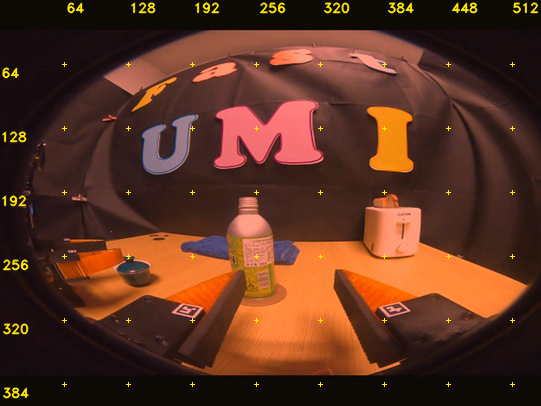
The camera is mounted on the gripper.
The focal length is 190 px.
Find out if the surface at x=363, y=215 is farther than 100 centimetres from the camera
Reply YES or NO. NO
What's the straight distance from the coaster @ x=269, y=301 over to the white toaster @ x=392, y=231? About 33.3 centimetres.
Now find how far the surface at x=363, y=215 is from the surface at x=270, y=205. It comes to 31.9 centimetres.
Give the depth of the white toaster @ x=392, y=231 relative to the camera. Its depth is about 35.4 centimetres.
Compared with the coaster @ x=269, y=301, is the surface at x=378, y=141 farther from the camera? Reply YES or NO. YES
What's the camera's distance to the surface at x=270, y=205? I'd estimate 59.7 centimetres.
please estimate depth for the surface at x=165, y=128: 59.6 centimetres or so.
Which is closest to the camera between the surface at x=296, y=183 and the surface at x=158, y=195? The surface at x=296, y=183 is in front.
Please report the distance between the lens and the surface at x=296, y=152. It's about 53.2 centimetres away.
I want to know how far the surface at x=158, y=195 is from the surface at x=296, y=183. Around 59.8 centimetres, point to point.
